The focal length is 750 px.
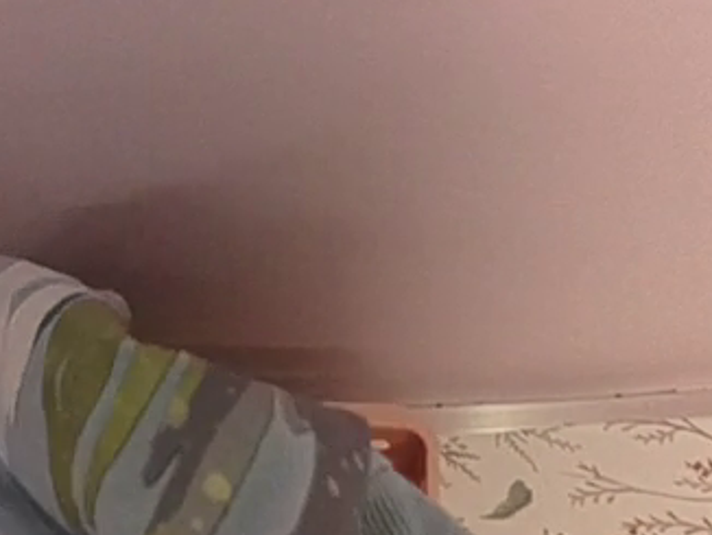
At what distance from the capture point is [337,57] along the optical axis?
0.238 m

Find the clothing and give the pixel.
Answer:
[182, 459]

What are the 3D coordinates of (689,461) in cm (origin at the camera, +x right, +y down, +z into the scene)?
(17.1, 10.0, 34.9)

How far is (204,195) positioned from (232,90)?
0.170ft

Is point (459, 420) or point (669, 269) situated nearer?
point (669, 269)

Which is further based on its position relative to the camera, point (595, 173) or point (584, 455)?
point (584, 455)

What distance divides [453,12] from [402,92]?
0.114 feet

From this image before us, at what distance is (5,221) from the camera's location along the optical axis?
0.979 feet

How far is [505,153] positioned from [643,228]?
74mm

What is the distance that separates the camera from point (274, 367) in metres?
0.370

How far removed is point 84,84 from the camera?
24.6 centimetres

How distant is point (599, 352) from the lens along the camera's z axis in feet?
1.170

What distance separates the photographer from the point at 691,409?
36.8 cm

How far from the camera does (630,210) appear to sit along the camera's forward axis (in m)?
0.287

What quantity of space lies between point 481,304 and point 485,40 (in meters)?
0.133

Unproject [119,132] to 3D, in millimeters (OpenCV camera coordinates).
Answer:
(-87, -50, 262)

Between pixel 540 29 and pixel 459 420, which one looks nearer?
pixel 540 29

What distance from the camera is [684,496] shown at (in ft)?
1.104
